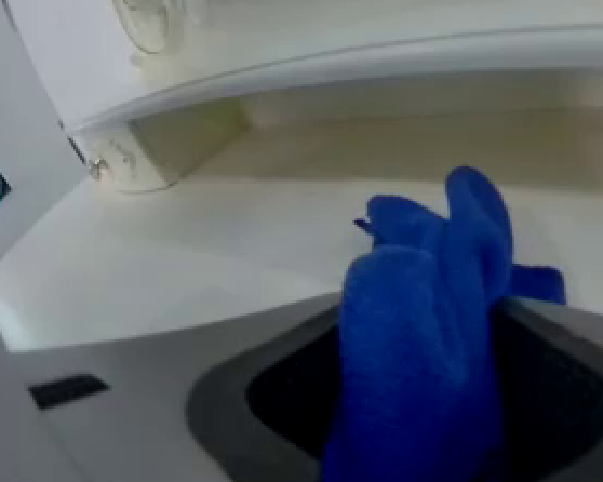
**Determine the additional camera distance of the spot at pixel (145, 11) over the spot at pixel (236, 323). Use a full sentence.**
The spot at pixel (145, 11) sits deeper in the scene than the spot at pixel (236, 323), by 226 mm.

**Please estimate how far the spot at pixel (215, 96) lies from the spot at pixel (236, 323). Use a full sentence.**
The distance from the spot at pixel (215, 96) to the spot at pixel (236, 323) is 128 mm.

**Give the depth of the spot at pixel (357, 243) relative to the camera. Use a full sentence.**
The distance from the camera to the spot at pixel (357, 243) is 169 mm.

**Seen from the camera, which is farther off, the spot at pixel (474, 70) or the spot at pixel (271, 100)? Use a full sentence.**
Depth comparison of the spot at pixel (474, 70) and the spot at pixel (271, 100): the farther is the spot at pixel (271, 100).

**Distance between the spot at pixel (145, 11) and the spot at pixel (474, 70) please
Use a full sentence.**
The straight-line distance between the spot at pixel (145, 11) and the spot at pixel (474, 70) is 384 mm.

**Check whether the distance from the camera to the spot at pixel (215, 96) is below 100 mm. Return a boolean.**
false

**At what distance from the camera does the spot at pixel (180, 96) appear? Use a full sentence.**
The distance between the camera and the spot at pixel (180, 96) comes out to 190 mm.

